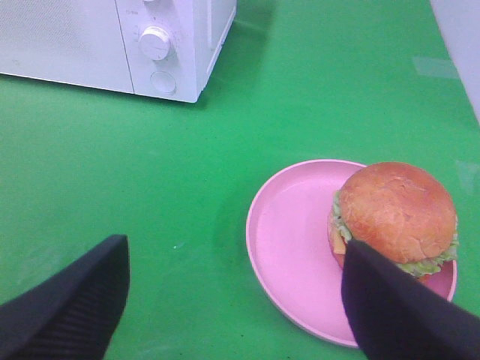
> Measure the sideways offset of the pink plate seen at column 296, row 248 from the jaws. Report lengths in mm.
62 mm right.
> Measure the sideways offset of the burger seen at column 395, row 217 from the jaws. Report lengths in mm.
123 mm right.
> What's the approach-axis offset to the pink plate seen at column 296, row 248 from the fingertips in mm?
225 mm.
